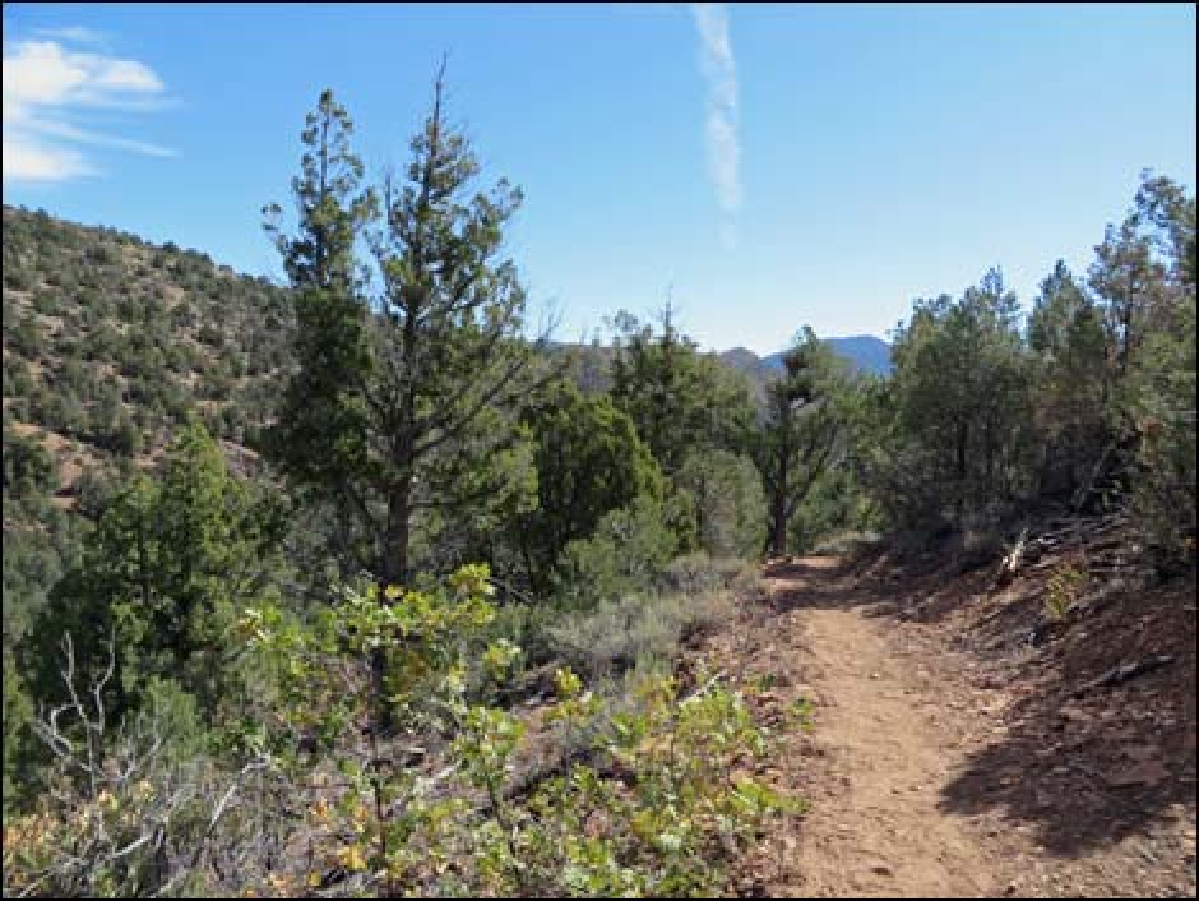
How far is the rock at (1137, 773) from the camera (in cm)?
470.9
